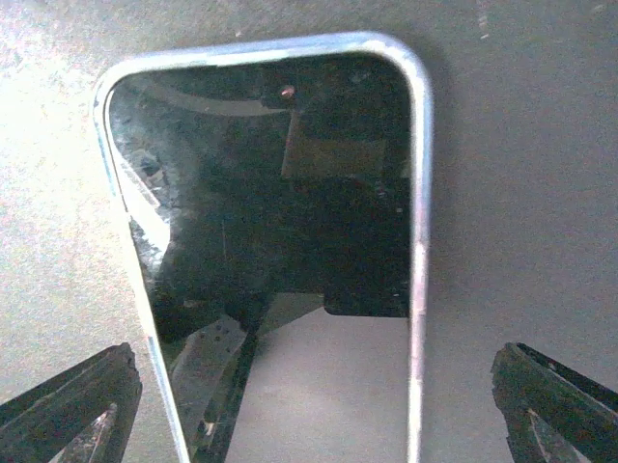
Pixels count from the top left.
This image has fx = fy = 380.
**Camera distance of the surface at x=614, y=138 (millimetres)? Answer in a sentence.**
Along the camera's viewing axis, the surface at x=614, y=138 is 90 mm out.

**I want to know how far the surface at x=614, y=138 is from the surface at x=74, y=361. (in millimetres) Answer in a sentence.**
As the crow flies, the surface at x=614, y=138 to the surface at x=74, y=361 is 164 mm.

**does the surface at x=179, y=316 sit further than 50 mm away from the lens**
Yes.

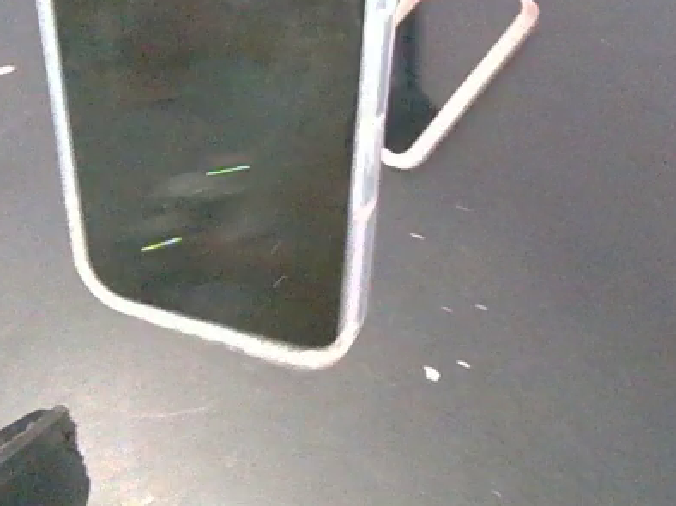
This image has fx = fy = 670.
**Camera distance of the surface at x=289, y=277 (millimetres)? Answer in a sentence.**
Along the camera's viewing axis, the surface at x=289, y=277 is 151 mm out.

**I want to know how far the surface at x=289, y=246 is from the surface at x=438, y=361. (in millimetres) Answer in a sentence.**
As the crow flies, the surface at x=289, y=246 to the surface at x=438, y=361 is 234 mm.

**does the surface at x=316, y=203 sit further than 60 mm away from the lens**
Yes.

